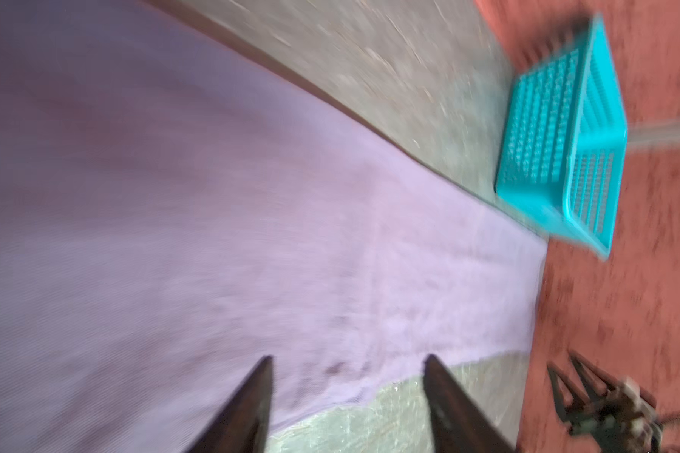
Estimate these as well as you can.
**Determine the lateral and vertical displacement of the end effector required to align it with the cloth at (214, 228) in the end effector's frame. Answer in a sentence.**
Translate 91 millimetres left and 8 millimetres up.

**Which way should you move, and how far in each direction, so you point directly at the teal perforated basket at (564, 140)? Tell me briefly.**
280 millimetres right and 30 millimetres up, roughly.

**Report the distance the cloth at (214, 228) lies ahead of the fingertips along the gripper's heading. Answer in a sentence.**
The cloth at (214, 228) is 91 millimetres ahead.

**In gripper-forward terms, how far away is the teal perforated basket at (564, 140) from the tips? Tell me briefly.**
Approximately 278 millimetres.

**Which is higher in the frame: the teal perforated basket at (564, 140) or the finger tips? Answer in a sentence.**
In the frame, the teal perforated basket at (564, 140) appears higher than the finger tips.

